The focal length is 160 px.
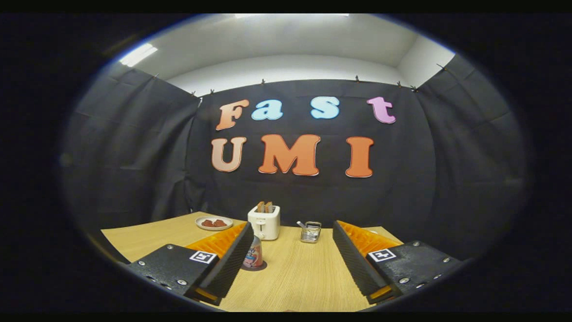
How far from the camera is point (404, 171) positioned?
0.770 m

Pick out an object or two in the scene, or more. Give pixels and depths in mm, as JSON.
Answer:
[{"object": "dark coaster", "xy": [260, 268], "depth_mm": 393}, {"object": "counter", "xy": [293, 280], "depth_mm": 335}]

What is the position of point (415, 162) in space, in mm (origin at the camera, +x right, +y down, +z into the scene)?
(807, -6, 756)

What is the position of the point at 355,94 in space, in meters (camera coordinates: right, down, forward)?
(0.452, -0.508, 0.894)

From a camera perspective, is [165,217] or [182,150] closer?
[165,217]

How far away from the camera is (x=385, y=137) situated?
32.42 inches

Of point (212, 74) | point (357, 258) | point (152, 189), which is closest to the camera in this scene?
point (357, 258)

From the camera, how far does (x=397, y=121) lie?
81.3cm

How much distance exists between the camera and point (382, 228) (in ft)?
2.422

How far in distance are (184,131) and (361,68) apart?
1778 millimetres

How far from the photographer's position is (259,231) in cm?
59.0

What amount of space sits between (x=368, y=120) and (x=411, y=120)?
33.4cm

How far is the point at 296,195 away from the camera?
0.907 m

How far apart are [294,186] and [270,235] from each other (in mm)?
390

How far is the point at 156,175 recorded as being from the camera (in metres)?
0.779

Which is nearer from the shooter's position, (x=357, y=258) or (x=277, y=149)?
(x=357, y=258)

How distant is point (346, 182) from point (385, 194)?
10.15 inches

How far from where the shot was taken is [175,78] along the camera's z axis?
1706 millimetres
